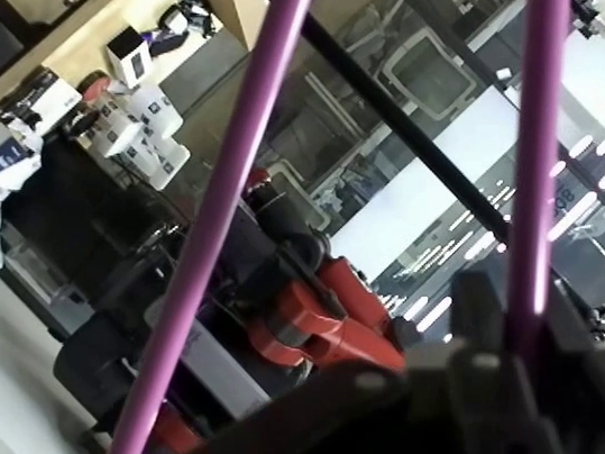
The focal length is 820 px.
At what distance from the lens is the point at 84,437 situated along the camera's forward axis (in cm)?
231.4

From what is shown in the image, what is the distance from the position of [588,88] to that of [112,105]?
2.709m

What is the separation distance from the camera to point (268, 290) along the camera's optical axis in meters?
2.251

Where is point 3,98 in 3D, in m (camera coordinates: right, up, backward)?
(-0.537, 0.232, -1.535)

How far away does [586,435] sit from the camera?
0.413 ft

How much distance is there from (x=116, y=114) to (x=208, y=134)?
8.987 ft

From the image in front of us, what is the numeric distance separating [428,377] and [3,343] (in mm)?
2429

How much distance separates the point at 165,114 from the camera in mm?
1852

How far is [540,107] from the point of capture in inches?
5.58

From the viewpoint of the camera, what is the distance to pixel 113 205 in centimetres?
180.6

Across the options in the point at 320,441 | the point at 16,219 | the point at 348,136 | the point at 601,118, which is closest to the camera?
the point at 320,441

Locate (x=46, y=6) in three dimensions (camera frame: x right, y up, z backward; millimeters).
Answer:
(-740, 642, -2466)

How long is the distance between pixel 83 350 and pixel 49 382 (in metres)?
0.235

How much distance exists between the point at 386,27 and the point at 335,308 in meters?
2.725

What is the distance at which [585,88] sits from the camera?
3.846 metres

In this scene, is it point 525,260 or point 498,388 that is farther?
point 525,260

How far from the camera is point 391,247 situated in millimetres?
3166

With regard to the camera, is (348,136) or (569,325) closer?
(569,325)

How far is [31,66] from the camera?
153.0cm

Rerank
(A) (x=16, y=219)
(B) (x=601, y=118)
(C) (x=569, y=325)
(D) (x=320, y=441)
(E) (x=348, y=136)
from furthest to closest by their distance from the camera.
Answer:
(E) (x=348, y=136) > (B) (x=601, y=118) > (A) (x=16, y=219) > (C) (x=569, y=325) > (D) (x=320, y=441)

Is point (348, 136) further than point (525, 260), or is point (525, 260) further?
point (348, 136)

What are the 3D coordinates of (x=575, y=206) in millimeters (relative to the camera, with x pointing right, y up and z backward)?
(1235, 94, -3648)

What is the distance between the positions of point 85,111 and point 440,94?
3.035 m
